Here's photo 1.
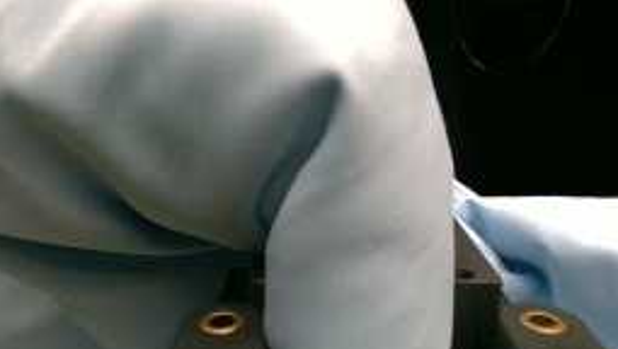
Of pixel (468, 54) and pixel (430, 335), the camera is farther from pixel (468, 54).
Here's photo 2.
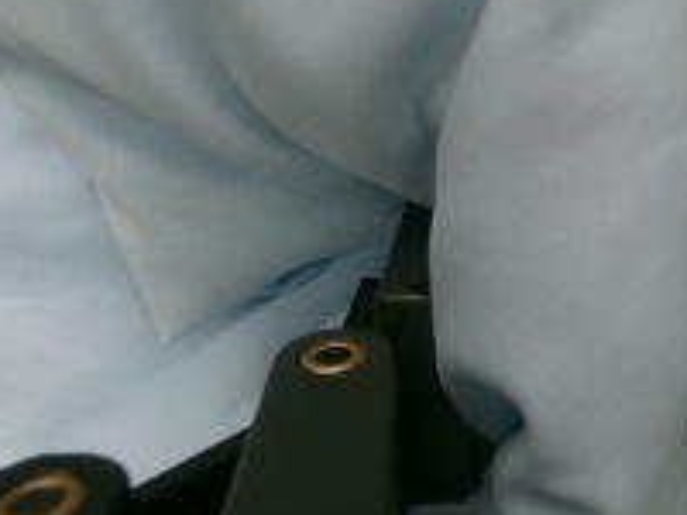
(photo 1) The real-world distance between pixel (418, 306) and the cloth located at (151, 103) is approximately 4 cm.
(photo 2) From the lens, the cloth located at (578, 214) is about 6 cm away.
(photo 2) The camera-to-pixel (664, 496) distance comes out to 7 cm.
